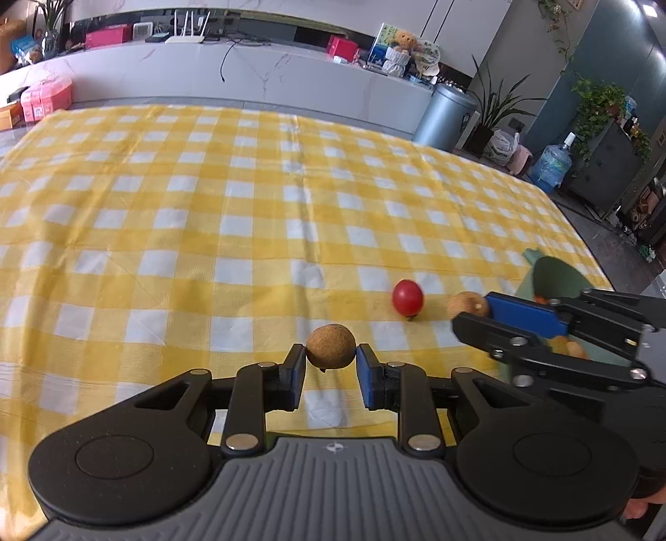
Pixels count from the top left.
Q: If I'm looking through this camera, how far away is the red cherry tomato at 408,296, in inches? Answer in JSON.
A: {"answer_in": 10.0}
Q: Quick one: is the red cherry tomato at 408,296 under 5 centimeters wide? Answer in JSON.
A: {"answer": true}
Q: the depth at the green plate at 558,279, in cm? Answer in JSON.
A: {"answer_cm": 28.4}
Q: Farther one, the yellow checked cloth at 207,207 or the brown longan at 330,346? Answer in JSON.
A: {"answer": "yellow checked cloth"}
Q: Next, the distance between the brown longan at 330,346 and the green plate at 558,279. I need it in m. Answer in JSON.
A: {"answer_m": 0.290}
